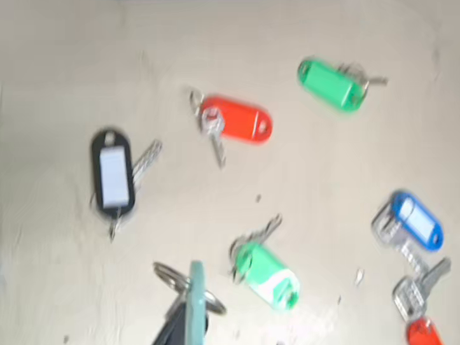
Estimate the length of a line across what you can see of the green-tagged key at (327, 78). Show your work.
True size ~ 5.0 cm
Opposite edges: (300, 66), (365, 95)
Size in the image = sqrt((365 - 300)**2 + (95 - 66)**2) = 71 px
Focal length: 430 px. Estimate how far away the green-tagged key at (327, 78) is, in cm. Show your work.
Depth = focal length * true size / size in the image = 430 * 5.0 / 71 = 30.3 cm
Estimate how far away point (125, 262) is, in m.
0.243
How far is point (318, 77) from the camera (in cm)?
29.1
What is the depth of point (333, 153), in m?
0.290
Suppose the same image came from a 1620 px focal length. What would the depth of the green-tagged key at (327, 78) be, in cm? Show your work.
Depth = focal length * true size / size in the image = 1620 * 5.0 / 71 = 114.1 cm
